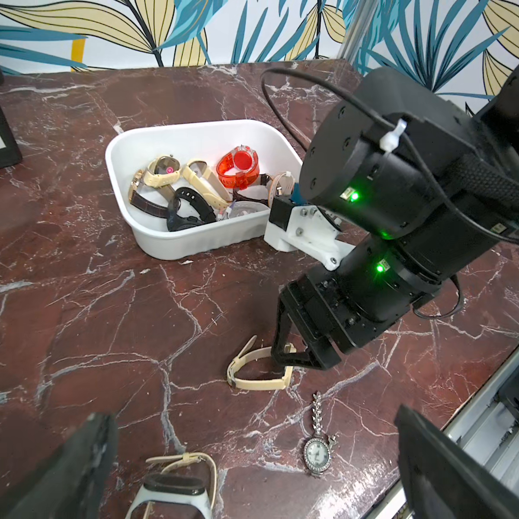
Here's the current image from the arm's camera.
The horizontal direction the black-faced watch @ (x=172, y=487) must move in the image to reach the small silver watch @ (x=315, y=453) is right.
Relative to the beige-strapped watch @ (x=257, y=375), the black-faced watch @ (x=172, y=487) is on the left in the image.
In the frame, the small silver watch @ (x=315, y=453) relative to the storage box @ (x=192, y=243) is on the right.
